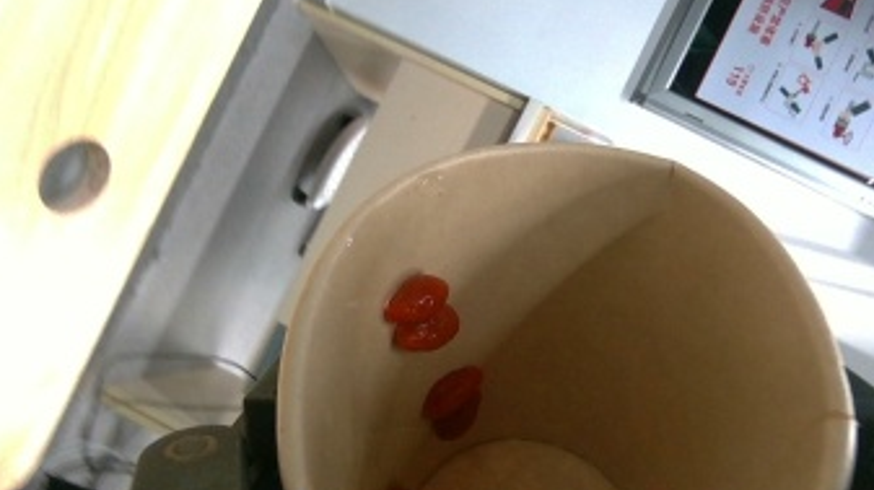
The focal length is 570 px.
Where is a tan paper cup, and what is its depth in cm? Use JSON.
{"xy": [636, 488], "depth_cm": 14.2}
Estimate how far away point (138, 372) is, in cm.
157.2
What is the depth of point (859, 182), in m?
1.36
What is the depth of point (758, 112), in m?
1.37
